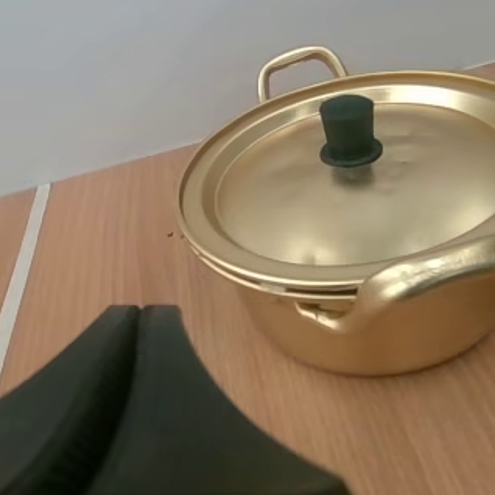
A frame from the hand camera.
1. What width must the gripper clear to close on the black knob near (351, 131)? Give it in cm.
Best guess: 2.0 centimeters.
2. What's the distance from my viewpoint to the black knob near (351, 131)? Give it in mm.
The depth is 258 millimeters.
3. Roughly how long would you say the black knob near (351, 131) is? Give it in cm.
It comes to about 3.3 centimeters.
